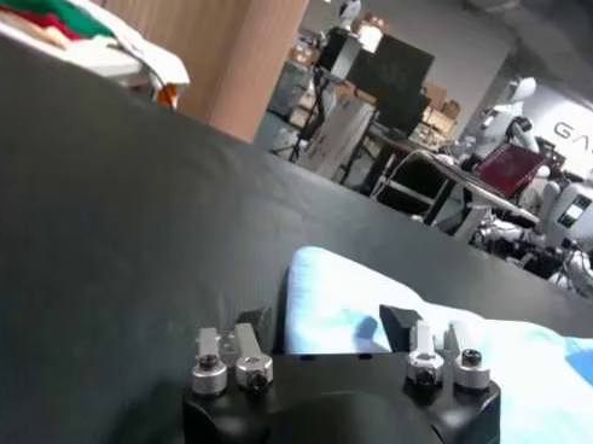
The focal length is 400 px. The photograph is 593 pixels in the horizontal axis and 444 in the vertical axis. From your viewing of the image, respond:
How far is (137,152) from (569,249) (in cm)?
165.5

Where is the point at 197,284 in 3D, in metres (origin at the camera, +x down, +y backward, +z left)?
(0.037, -0.239, 0.059)

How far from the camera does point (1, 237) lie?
0.669 feet

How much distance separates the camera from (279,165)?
21.01 inches

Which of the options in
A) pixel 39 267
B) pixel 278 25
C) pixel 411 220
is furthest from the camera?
pixel 278 25

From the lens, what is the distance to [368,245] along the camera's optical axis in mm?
422

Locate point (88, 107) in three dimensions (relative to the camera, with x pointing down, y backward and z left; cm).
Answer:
(-11.7, -41.3, 21.2)

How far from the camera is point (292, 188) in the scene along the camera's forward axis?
0.47m

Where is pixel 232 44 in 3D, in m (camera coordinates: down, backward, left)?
(-0.776, -1.740, 0.278)

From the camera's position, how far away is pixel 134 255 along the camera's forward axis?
0.24 metres

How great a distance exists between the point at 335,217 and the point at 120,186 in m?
0.23

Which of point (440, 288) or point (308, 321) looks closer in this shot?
point (308, 321)

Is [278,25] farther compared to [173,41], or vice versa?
[173,41]

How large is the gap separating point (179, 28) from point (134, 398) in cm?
173.8

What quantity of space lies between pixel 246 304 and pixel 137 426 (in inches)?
3.97

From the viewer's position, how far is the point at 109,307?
0.636 feet

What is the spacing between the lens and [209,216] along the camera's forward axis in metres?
0.32

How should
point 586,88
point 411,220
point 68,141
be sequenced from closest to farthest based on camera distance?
point 68,141 < point 411,220 < point 586,88

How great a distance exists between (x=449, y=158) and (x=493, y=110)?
3.182ft

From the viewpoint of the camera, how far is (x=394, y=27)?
6333 mm

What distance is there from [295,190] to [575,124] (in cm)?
664.8

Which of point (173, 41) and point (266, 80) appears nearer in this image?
point (266, 80)

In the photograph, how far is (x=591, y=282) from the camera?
4.981 ft
